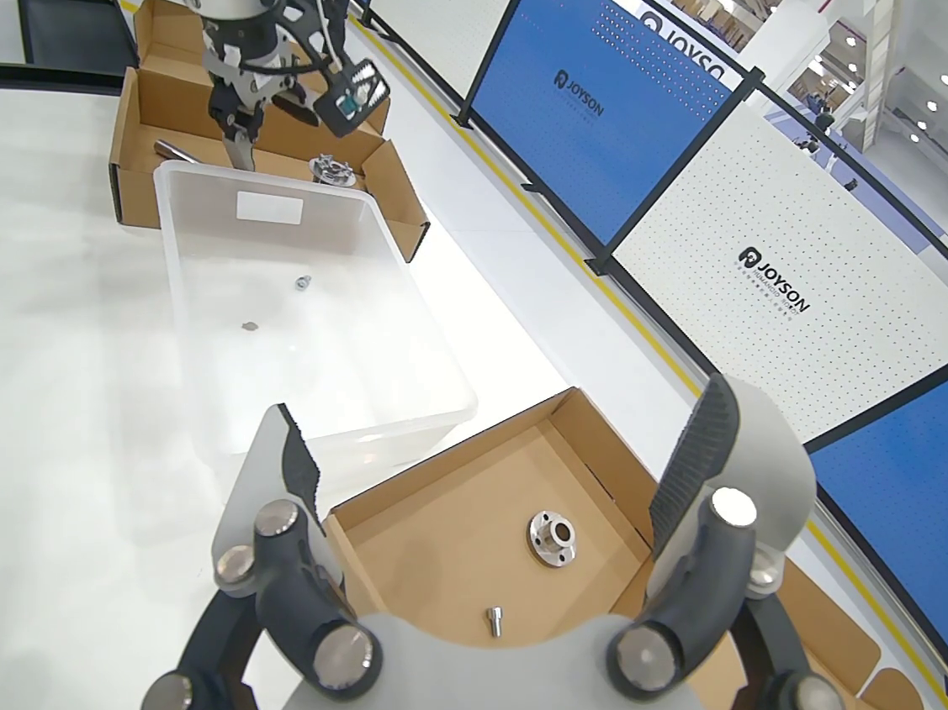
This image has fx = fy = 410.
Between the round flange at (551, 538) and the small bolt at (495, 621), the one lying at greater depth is the round flange.
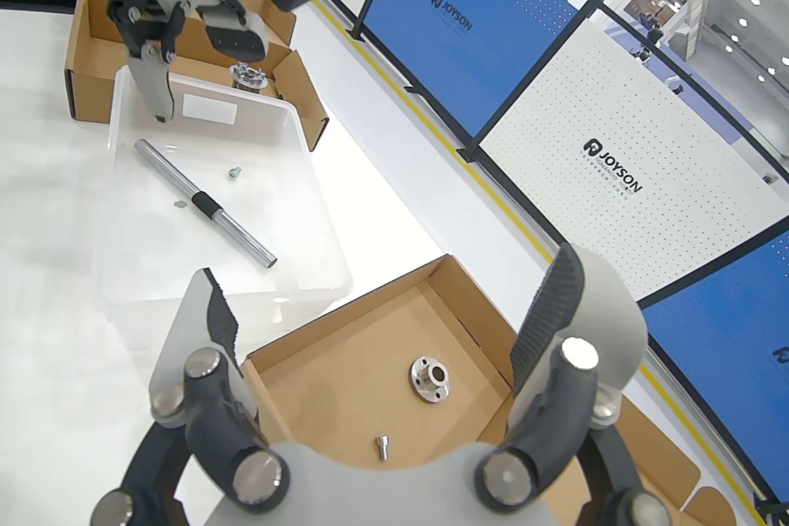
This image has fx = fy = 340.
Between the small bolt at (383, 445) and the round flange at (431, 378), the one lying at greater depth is the round flange.
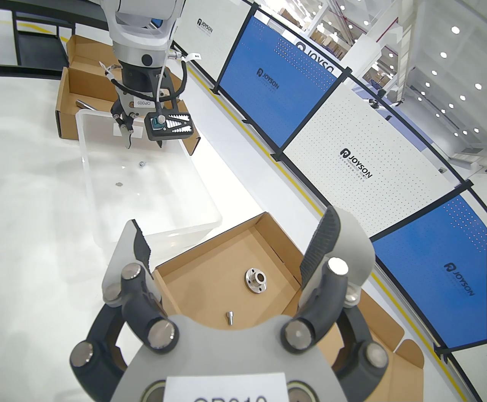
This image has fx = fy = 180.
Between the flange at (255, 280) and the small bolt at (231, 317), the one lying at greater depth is the flange.
